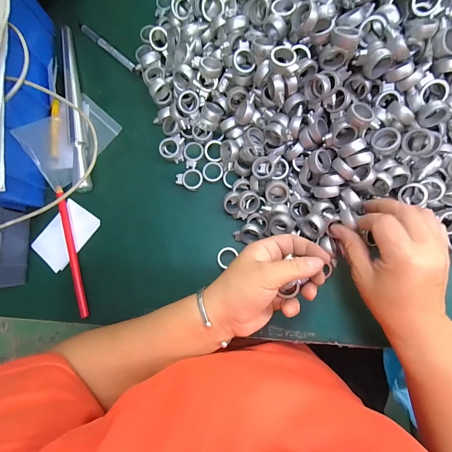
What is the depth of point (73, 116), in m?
0.346
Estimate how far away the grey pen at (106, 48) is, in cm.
36.9
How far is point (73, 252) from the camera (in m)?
0.335
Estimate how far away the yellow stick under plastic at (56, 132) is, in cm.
35.8
